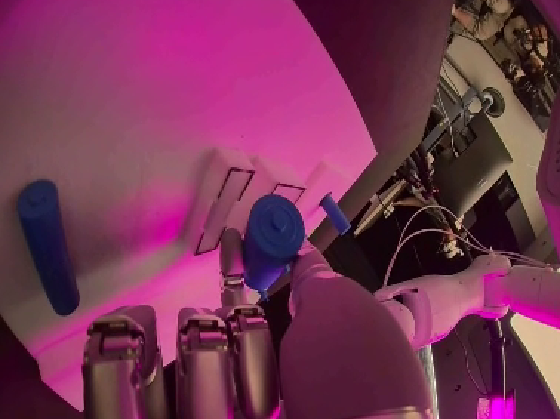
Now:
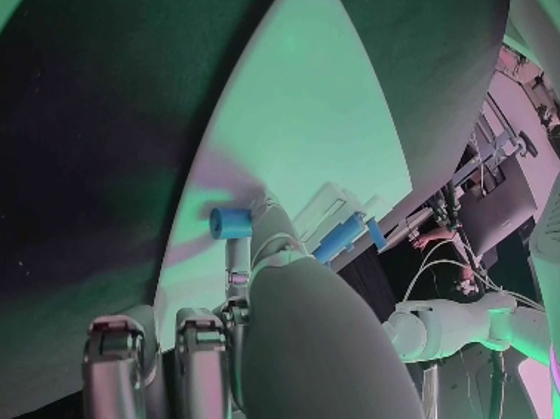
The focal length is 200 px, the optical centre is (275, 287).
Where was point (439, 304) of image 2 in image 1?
[424, 282]
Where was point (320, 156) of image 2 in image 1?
[157, 102]
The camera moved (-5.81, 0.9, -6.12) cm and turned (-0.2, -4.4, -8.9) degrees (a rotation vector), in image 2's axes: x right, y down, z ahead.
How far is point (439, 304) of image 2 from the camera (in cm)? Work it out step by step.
Same point in image 1: (424, 282)
Lens distortion: too large to triangulate
Depth ≈ 35.3 cm
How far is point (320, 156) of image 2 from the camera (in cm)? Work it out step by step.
Same point in image 1: (157, 102)
Lens distortion: too large to triangulate
Depth ≈ 11.6 cm
